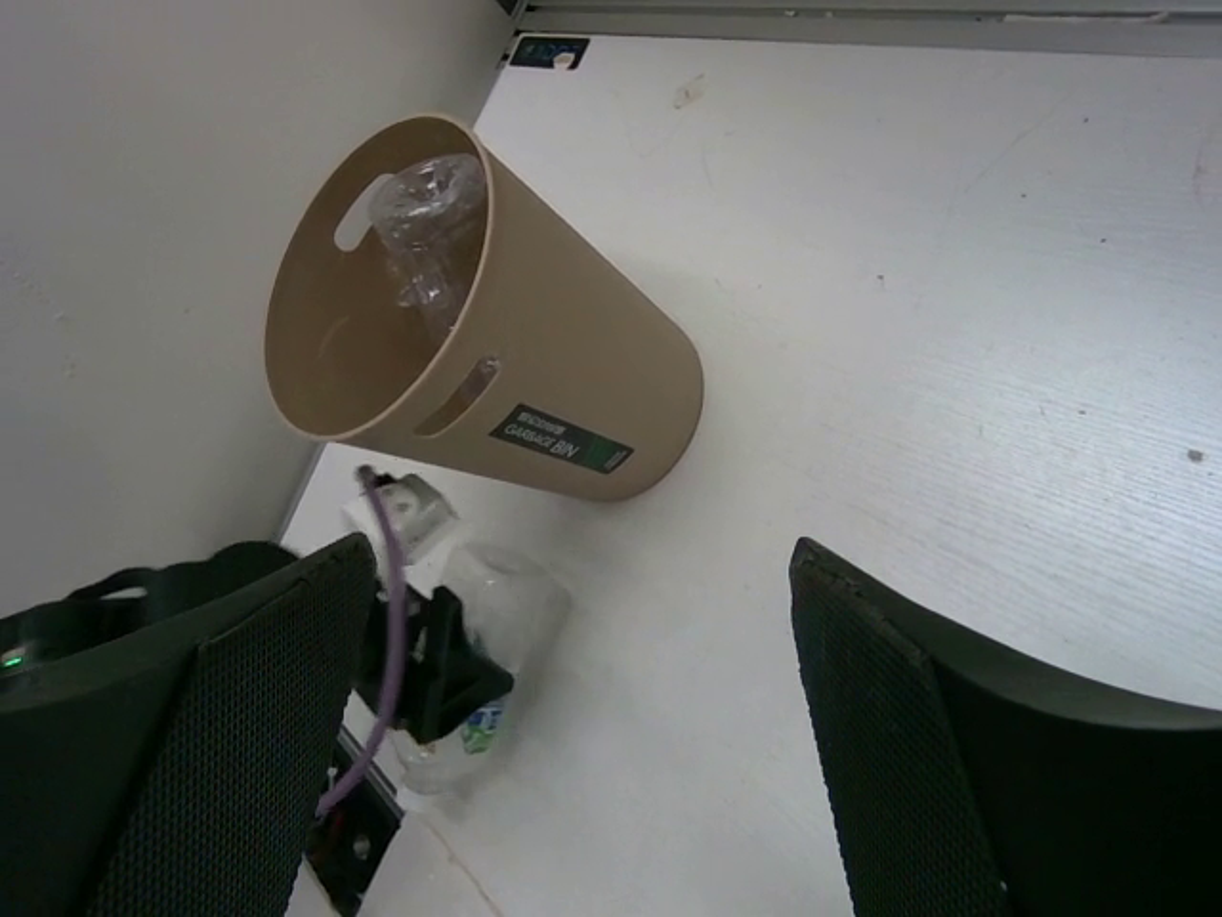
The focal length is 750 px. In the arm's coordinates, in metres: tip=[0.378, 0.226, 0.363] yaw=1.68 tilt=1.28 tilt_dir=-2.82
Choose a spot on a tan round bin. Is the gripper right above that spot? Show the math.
Tan round bin: at (587, 411)
Going straight down, the gripper lands at: (951, 665)
Error right in the picture ≈ -0.160 m
Error up in the picture ≈ 0.145 m
Picture right, in the arm's axes = (cos(yaw), sin(yaw)) = (cos(1.68), sin(1.68)) = (-0.109, 0.994)
Picture up, in the arm's axes = (-sin(yaw), cos(yaw)) = (-0.994, -0.109)
Move = error right · picture right + error up · picture up = -0.160 · (-0.109, 0.994) + 0.145 · (-0.994, -0.109) = (-0.127, -0.175) m
Goal = tip + move = (0.378, 0.226) + (-0.127, -0.175) = (0.251, 0.051) m
Length of the move = √((-0.127)² + (-0.175)²) = 0.216 m
Lined up (within 0.02 m)? 0.216 ≥ 0.02, so no
